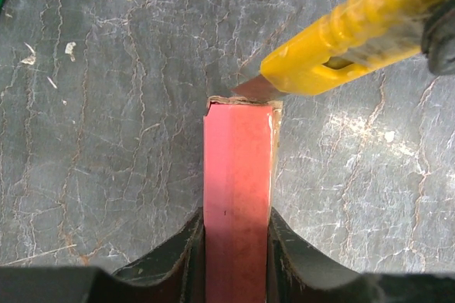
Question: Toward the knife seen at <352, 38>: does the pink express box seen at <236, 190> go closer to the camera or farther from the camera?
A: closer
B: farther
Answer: A: closer

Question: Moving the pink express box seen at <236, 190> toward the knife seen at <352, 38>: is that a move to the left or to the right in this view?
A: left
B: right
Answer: B: right

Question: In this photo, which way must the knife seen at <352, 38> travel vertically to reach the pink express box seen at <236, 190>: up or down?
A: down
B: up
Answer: A: down

